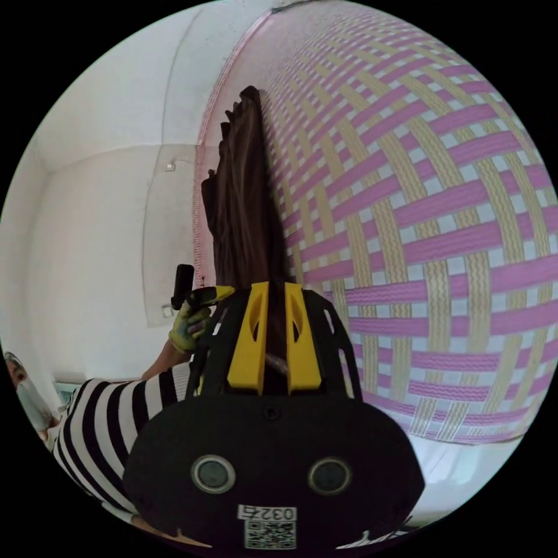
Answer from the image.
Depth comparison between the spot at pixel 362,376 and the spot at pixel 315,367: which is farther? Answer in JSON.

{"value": "spot at pixel 362,376"}

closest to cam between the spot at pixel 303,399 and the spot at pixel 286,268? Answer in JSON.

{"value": "spot at pixel 303,399"}

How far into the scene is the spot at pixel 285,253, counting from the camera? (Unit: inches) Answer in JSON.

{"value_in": 9.4}

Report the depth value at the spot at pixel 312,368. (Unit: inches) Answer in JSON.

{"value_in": 2.5}

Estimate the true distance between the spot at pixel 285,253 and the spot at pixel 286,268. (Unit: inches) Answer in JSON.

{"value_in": 0.9}

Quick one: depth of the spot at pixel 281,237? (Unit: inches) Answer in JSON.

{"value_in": 9.6}

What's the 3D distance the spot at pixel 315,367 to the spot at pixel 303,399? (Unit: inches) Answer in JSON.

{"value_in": 0.7}

